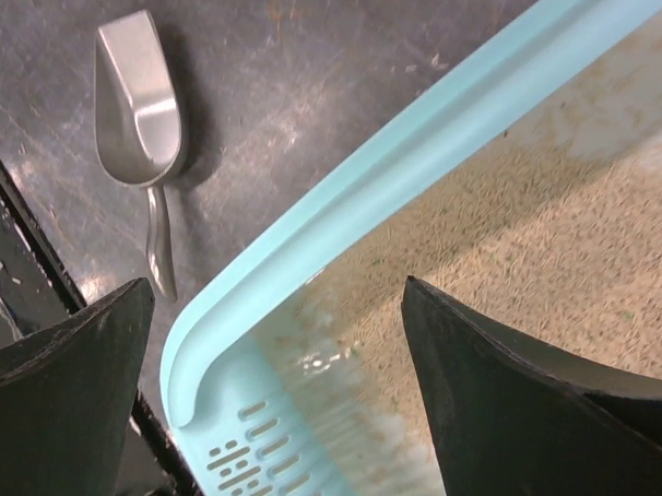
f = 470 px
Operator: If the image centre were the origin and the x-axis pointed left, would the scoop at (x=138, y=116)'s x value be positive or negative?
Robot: positive
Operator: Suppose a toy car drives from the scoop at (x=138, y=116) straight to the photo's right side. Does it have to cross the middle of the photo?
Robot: yes
